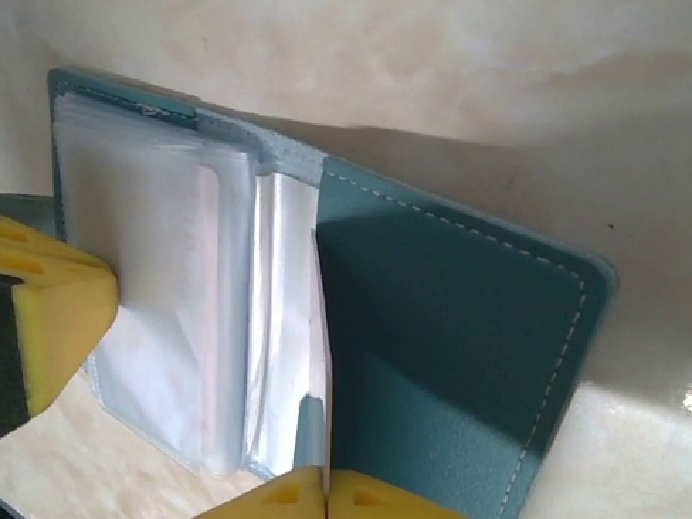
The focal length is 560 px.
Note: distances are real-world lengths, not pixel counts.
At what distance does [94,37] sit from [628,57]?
12.9cm

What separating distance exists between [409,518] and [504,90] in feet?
0.234

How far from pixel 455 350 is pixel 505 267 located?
0.020 metres

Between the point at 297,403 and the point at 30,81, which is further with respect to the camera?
the point at 30,81

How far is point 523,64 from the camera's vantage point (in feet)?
0.314

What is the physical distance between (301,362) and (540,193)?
69 mm

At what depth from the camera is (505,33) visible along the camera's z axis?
96 millimetres

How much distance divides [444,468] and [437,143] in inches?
2.67

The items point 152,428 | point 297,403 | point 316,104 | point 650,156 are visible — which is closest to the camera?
point 650,156

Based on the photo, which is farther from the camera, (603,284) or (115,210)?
(115,210)

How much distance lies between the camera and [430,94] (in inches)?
4.16

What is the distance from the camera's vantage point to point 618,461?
10.7 cm

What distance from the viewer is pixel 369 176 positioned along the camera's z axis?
0.113 metres

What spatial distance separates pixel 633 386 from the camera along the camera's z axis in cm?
10.2

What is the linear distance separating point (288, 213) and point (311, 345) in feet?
0.104

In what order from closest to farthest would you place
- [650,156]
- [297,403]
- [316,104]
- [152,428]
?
[650,156] < [316,104] < [297,403] < [152,428]

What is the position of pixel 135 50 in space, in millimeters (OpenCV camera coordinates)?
(-54, -53, 142)

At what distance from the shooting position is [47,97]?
6.60 inches

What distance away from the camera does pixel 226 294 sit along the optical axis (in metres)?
0.136

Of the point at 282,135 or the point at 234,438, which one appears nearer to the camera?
the point at 282,135

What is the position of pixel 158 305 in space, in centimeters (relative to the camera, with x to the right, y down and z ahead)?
(-5.1, 1.3, 14.9)

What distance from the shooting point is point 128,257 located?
0.494 feet

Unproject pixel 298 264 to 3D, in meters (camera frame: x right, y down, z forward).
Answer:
(-0.011, 0.001, 0.129)
